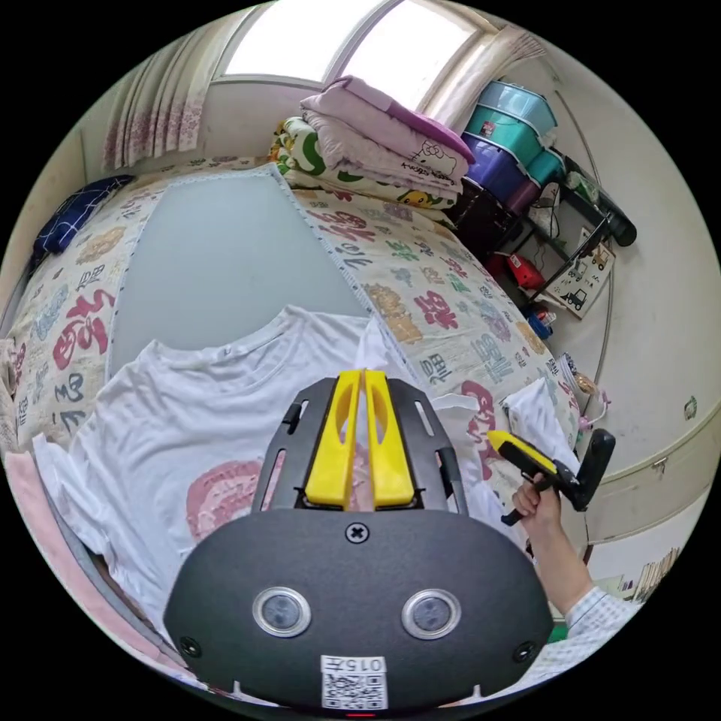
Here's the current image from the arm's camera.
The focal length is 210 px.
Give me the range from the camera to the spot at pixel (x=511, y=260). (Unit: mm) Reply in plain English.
From where the picture was taken, the spot at pixel (x=511, y=260) is about 2133 mm away.
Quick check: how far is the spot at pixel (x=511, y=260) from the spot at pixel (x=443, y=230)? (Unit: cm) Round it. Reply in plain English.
The straight-line distance between the spot at pixel (x=511, y=260) and the spot at pixel (x=443, y=230) is 135 cm.
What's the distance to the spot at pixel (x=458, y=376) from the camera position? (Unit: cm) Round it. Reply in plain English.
The spot at pixel (x=458, y=376) sits 74 cm from the camera.
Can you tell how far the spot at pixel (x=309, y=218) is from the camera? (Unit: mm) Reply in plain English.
The z-distance from the camera to the spot at pixel (x=309, y=218) is 869 mm.
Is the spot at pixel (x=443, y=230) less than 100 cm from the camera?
Nope.
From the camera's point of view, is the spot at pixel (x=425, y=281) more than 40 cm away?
Yep.
